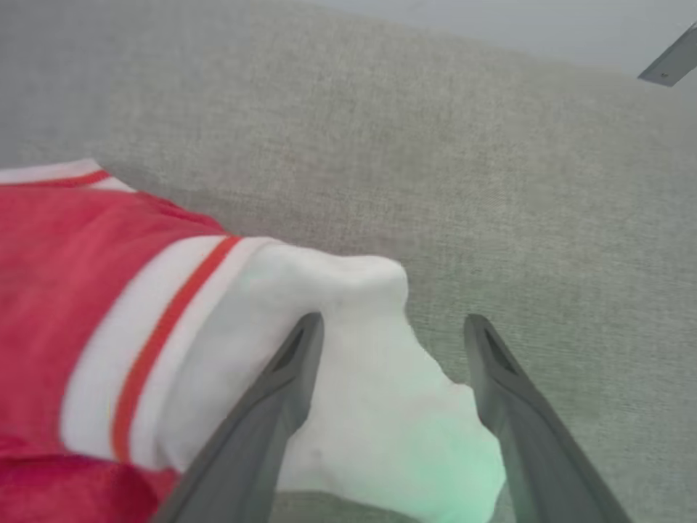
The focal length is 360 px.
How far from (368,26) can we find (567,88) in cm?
10.9

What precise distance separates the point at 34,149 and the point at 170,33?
0.08m

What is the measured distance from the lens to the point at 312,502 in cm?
12.2

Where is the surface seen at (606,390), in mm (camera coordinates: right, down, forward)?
(107, 54, 138)

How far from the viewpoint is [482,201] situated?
0.15 m

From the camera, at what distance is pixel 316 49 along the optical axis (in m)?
0.17

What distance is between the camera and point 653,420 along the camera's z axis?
0.14 meters

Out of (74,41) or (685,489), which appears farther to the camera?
(74,41)

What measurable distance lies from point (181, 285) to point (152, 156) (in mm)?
90

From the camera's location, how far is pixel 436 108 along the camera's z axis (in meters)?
0.17

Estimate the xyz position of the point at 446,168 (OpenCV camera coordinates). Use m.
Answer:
(0.044, -0.042, 0.158)

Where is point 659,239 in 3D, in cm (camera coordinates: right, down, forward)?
(15.1, -1.1, 15.7)

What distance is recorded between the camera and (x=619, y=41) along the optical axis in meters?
0.29

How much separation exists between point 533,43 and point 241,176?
31.7 cm

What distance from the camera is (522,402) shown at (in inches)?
2.75

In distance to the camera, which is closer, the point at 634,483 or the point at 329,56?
the point at 634,483

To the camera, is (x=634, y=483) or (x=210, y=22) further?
(x=210, y=22)

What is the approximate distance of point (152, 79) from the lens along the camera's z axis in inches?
6.41

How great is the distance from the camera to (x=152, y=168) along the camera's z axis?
149 mm

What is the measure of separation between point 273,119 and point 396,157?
5.6 cm

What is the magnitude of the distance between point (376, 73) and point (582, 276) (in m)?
0.14
